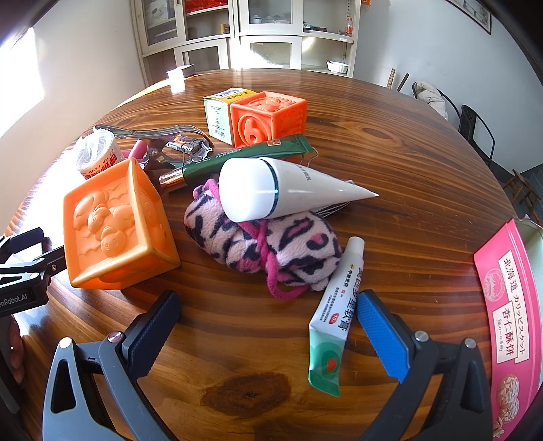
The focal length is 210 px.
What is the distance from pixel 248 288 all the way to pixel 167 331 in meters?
0.054

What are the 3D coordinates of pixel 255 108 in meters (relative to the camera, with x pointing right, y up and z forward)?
(-0.010, 0.105, 0.156)

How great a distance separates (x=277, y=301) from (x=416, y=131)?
0.378m

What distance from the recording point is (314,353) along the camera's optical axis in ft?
0.299

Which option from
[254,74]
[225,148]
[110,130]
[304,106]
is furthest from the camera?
[254,74]

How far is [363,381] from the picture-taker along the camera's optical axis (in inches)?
3.34

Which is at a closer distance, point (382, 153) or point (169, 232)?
point (169, 232)

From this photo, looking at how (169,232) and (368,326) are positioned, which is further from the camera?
(169,232)

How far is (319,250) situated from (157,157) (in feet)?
0.529

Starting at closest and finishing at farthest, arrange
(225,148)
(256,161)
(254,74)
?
1. (256,161)
2. (225,148)
3. (254,74)

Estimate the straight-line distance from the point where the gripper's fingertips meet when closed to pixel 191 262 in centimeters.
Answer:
5.3

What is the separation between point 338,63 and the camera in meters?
1.140

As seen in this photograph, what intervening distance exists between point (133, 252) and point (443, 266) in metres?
0.208

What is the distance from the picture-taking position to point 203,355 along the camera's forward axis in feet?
0.316

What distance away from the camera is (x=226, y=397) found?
82 millimetres

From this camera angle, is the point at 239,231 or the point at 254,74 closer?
the point at 239,231

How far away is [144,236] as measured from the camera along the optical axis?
80 mm

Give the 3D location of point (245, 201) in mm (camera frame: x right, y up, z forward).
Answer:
(-9, 13, 86)

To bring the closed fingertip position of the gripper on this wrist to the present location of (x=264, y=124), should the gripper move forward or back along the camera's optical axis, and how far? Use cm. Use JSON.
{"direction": "forward", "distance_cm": 3.1}

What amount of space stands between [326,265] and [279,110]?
0.129 metres

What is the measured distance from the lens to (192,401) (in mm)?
79

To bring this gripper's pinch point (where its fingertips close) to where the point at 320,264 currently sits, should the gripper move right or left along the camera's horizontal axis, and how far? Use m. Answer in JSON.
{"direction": "right", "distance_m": 0.026}

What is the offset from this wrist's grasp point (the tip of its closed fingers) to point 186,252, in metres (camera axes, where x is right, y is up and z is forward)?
(-0.056, 0.022, 0.006)

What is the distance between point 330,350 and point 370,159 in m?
0.197

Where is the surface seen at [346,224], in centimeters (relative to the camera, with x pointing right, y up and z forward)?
(5.9, 0.5, 14.8)

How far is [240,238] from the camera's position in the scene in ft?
0.334

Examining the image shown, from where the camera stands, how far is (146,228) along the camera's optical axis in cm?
8.2
